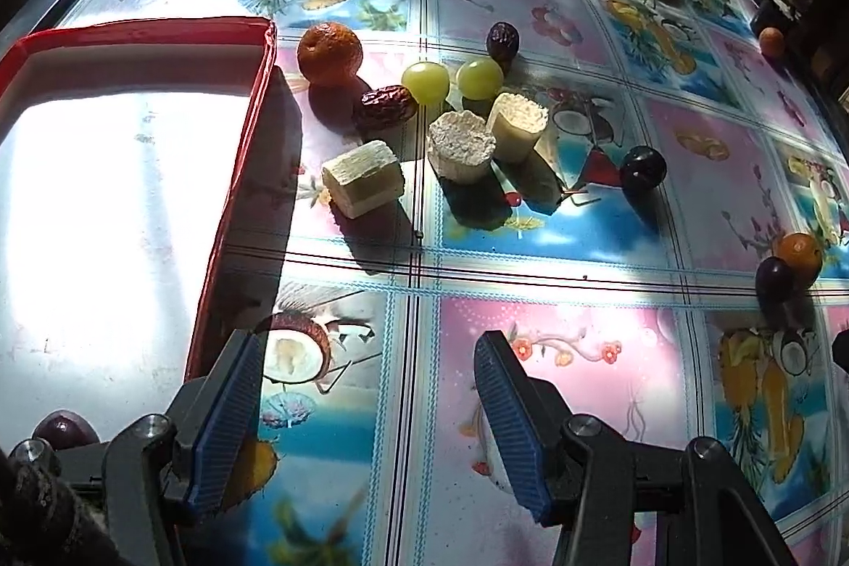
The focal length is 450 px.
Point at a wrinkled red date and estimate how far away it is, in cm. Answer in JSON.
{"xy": [387, 106], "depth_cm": 21.6}
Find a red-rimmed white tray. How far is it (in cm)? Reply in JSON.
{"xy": [56, 253], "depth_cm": 18.2}
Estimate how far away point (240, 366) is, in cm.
10.1
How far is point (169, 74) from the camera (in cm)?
24.2
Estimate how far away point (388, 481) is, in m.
0.146
